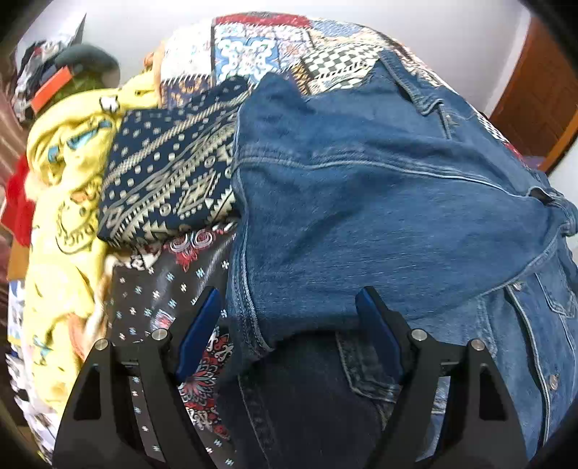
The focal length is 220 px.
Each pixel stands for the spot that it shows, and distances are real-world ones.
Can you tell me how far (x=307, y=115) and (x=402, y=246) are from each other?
135 millimetres

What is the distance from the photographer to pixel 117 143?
208 millimetres

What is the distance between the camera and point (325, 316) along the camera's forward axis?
0.112 meters

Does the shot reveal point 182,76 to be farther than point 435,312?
Yes

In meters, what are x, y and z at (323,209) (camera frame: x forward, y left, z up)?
(0.130, -0.020, 0.014)

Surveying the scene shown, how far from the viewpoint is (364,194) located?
136 millimetres

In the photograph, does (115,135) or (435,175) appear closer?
(435,175)

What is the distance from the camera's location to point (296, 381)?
0.098m

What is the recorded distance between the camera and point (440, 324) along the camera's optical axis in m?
0.104

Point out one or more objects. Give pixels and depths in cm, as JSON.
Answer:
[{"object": "denim jacket", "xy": [379, 201], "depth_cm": 13.9}]

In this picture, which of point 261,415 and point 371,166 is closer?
point 261,415

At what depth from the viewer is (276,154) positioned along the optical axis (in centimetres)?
13.7

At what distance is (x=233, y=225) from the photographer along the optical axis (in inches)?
6.76

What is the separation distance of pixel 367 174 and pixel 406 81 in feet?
0.570

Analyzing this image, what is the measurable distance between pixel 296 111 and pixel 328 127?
3.1cm

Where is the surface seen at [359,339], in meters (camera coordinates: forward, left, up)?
(0.106, -0.038, -0.058)

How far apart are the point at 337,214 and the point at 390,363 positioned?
3.50 inches

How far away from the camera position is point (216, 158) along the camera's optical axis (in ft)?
0.614
